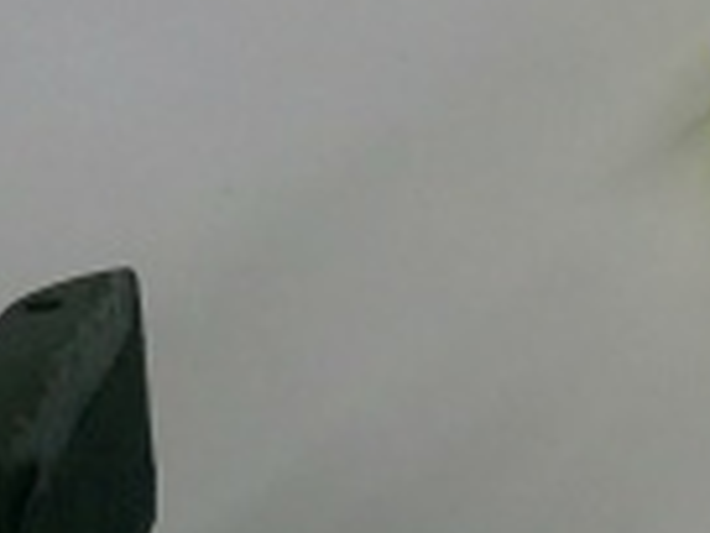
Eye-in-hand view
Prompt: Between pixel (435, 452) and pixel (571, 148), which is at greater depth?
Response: pixel (571, 148)

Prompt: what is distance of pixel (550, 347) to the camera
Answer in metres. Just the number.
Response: 0.202

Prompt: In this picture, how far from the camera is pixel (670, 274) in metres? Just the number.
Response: 0.212

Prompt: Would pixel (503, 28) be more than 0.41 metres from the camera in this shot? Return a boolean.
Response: false

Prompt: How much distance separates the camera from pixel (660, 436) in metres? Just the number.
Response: 0.196

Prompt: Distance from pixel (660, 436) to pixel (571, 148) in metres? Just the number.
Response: 0.060

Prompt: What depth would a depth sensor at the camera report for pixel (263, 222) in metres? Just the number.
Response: 0.208

